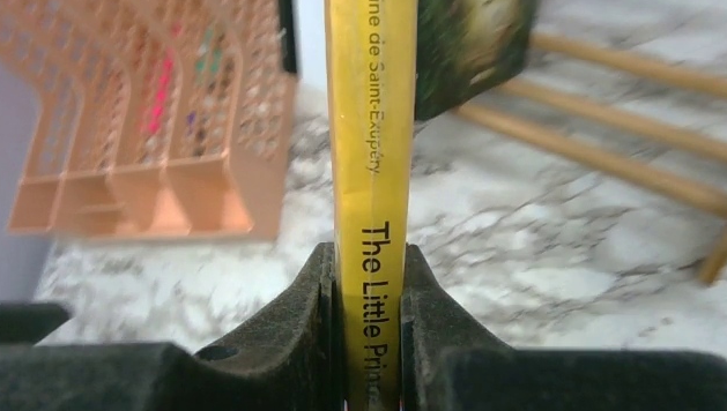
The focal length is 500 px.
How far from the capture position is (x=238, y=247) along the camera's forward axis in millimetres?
552

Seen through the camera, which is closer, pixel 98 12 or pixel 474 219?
pixel 474 219

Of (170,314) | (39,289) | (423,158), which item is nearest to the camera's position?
(423,158)

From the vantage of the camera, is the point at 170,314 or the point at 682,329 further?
the point at 170,314

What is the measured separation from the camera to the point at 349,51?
3.11 inches

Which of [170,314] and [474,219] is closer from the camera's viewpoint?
[474,219]

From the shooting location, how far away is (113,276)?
24.95 inches

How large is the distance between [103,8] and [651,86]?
1.807 ft

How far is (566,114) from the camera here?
421 millimetres

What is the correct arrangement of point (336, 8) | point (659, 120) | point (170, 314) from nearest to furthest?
1. point (336, 8)
2. point (659, 120)
3. point (170, 314)

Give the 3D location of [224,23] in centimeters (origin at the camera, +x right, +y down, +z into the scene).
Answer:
(-13.1, -17.3, 47.7)

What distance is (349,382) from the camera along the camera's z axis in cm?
10.7

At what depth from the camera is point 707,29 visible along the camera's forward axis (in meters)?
0.385

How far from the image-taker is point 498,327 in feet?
1.326

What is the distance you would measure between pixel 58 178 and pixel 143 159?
0.102m

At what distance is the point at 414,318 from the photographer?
8.9 centimetres

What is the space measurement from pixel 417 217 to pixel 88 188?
15.21 inches

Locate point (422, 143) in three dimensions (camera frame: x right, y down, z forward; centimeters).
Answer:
(5.7, -6.0, 48.1)

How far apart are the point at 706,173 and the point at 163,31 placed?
0.509 metres

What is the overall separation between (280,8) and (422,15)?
0.131 m

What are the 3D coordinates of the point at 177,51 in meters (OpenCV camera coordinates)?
(-0.192, -0.161, 0.526)

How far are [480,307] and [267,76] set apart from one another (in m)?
0.318

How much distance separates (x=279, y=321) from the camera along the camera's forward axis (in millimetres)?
89
